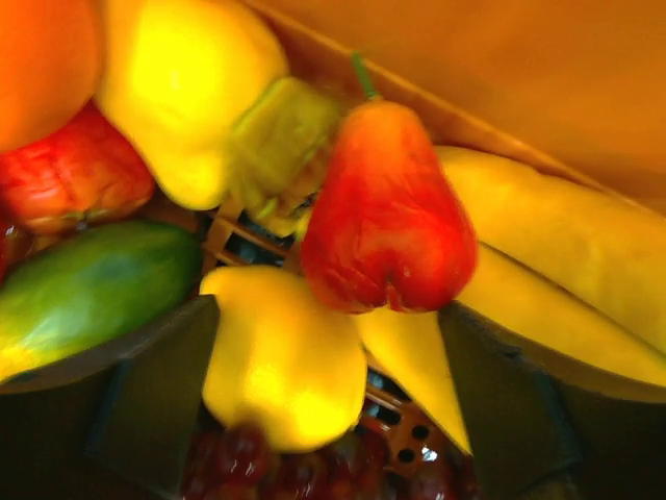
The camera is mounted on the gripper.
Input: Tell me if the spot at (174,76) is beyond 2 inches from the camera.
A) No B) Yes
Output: B
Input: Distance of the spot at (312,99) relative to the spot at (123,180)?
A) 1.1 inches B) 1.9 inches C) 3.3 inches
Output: C
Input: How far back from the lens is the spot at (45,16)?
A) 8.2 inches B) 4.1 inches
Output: B
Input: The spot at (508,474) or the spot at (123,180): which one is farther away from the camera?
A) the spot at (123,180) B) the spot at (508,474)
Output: A
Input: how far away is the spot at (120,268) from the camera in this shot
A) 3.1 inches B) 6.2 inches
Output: B
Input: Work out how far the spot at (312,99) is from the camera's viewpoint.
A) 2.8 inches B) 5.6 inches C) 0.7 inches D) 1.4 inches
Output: B
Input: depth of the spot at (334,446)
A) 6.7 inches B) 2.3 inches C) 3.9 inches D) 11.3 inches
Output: A
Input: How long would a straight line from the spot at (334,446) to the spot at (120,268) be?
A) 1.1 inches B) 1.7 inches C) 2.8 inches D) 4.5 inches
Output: D
